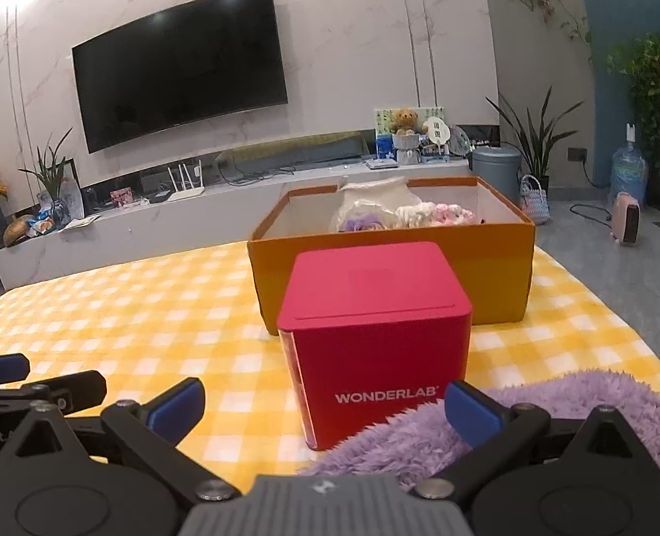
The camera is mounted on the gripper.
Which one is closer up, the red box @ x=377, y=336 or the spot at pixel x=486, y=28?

The red box @ x=377, y=336 is the nearer one.

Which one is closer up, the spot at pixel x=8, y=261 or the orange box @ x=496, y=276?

The orange box @ x=496, y=276 is the nearer one.

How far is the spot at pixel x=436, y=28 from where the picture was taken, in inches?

65.0 in from the camera.

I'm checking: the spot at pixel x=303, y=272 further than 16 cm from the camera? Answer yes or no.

yes

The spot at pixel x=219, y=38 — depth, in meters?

Looks like 1.571 m.

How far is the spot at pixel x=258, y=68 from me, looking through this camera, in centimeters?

165.3 cm.

